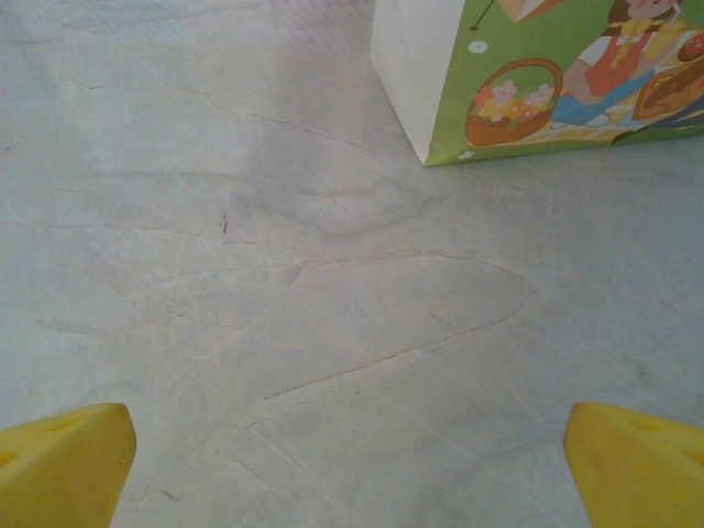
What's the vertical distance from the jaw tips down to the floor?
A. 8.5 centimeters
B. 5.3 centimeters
B. 5.3 centimeters
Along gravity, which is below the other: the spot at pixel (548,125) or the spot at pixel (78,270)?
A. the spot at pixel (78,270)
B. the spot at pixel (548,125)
A. the spot at pixel (78,270)
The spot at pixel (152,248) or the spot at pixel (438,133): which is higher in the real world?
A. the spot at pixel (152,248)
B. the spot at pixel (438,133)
B. the spot at pixel (438,133)
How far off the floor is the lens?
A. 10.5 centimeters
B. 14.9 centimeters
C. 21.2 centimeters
B. 14.9 centimeters
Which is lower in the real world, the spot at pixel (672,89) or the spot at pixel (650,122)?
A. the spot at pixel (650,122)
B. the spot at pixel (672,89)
A. the spot at pixel (650,122)
